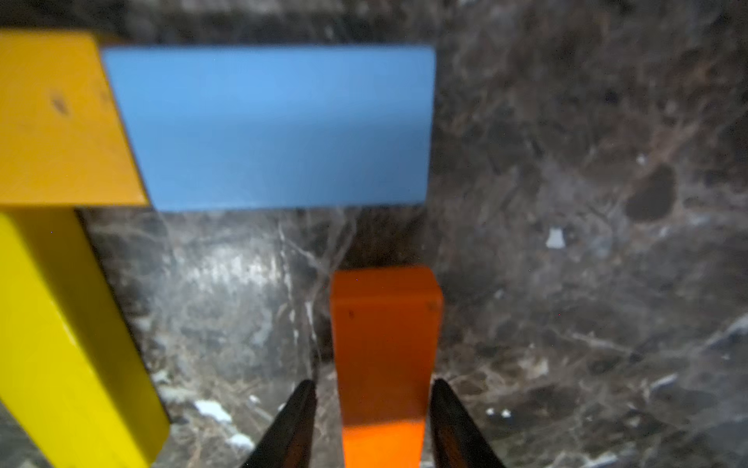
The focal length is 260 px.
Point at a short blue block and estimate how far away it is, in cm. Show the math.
Location: (255, 127)
Edges: (125, 128), (430, 128)
Span in the image = 430 − 125 = 305 px
True span ≈ 6.0 cm
Depth = focal length × true span / span in the image = 260 × 6.0 / 305 = 5.1 cm
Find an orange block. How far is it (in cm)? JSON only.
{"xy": [383, 303], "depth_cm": 6.9}
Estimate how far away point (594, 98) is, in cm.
6.7
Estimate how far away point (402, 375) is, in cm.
8.0
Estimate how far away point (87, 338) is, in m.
0.071
